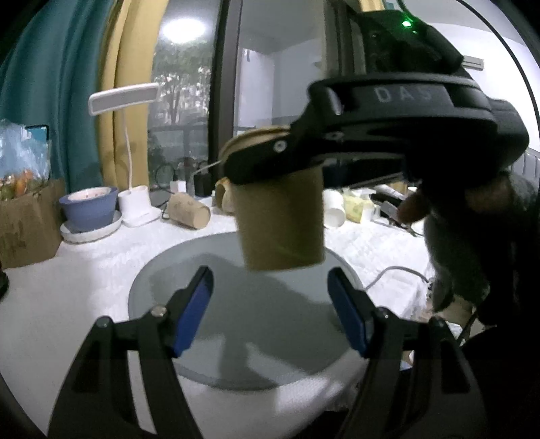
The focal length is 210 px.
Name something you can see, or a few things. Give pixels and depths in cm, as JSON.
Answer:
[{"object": "grey round mat", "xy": [236, 321], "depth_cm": 19.5}]

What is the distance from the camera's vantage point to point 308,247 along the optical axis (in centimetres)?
11.3

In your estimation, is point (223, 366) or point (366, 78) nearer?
point (366, 78)

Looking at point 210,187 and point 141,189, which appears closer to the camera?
point 141,189

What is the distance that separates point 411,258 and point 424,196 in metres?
0.302

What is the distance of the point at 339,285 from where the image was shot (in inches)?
3.95

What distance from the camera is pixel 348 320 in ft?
0.277

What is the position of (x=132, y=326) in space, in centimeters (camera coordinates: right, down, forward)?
(-6.0, 4.7, 6.7)

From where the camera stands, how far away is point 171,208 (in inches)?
17.00

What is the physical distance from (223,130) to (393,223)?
2.017ft

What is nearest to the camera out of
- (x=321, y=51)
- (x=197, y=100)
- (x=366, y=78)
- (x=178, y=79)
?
(x=366, y=78)

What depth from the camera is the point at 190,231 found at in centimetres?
42.2

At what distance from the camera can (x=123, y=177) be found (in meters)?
0.441

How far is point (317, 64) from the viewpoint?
3.169 ft

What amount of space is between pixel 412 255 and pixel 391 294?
14.9 centimetres

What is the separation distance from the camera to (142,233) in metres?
0.392

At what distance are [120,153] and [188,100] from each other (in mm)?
336

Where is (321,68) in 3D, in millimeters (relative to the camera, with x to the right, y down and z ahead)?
(320, -927, 998)
